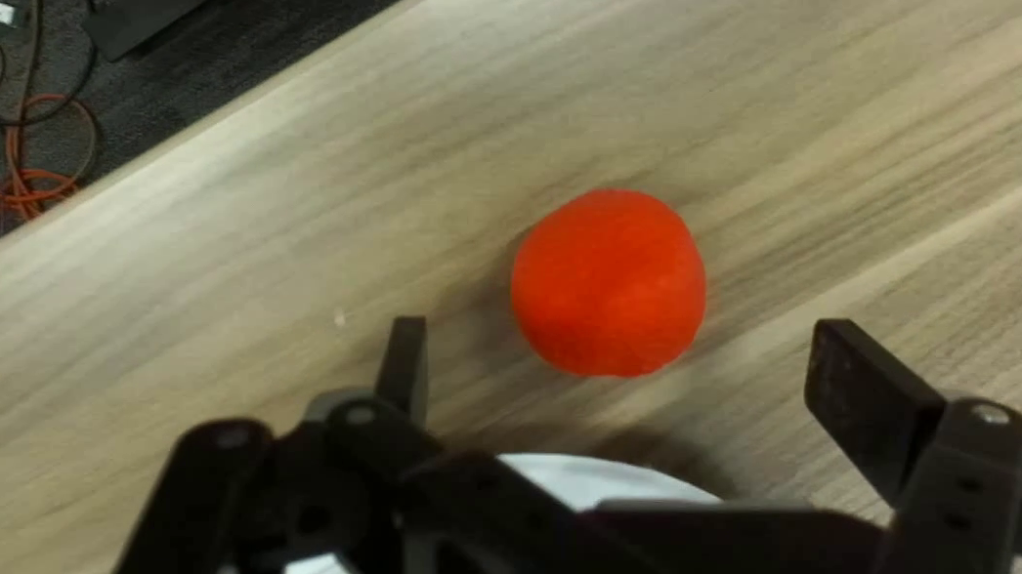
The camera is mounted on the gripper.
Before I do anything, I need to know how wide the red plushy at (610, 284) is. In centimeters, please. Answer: ~4.3 cm.
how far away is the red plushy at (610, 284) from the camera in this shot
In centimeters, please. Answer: ~14.4 cm.
